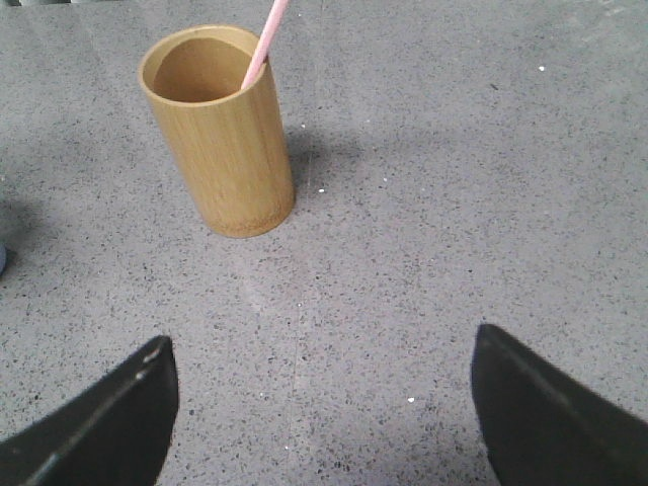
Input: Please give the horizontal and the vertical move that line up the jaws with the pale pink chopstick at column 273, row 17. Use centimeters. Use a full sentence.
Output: The in-plane displacement between the gripper axis and the pale pink chopstick at column 273, row 17 amounts to 3.0 cm to the left and 8.4 cm up.
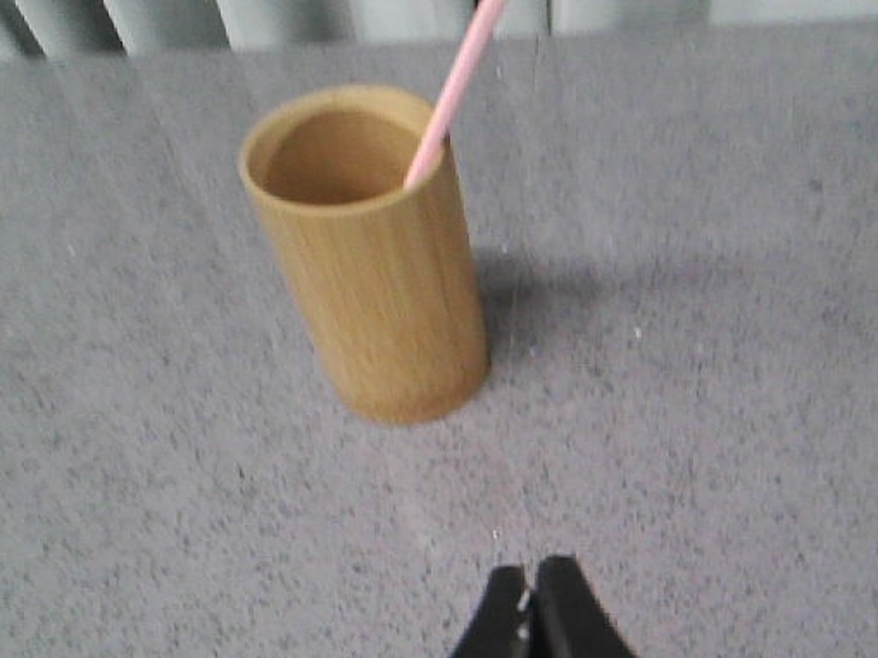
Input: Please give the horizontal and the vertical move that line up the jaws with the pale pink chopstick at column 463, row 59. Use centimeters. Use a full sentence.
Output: The in-plane displacement between the gripper axis and the pale pink chopstick at column 463, row 59 amounts to 2.7 cm to the left and 7.6 cm up.
